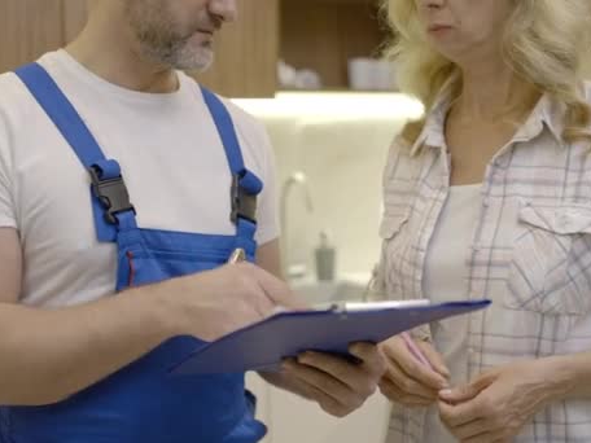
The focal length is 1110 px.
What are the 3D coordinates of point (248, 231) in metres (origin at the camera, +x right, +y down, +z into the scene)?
(-0.06, 0.01, 1.35)

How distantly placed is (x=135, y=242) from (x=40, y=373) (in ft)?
0.60

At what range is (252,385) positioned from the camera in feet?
8.16

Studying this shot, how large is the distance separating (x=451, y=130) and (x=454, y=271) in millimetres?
251

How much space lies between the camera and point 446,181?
1610 millimetres

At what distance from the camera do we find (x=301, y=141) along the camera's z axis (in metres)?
3.34

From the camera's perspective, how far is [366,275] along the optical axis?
3.39 m

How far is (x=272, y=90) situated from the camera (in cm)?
275

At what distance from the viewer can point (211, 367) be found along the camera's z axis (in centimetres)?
114

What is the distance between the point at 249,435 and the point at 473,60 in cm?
64

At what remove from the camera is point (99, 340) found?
3.70ft

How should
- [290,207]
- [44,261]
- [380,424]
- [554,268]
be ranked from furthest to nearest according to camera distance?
[290,207], [380,424], [554,268], [44,261]

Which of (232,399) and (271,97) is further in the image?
(271,97)

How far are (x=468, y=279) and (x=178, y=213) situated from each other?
17.9 inches

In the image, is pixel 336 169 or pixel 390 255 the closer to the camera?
pixel 390 255

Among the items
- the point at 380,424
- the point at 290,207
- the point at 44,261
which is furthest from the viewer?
the point at 290,207

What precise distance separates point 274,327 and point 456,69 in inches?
34.3

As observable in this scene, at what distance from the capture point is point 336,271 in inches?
133

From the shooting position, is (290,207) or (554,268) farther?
(290,207)

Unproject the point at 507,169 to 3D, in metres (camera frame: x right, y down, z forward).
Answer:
(0.30, -0.07, 1.55)

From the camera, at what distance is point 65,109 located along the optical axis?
1252 mm

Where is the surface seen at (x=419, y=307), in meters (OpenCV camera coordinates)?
(0.11, 0.08, 1.01)

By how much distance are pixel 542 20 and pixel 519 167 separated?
0.22 meters
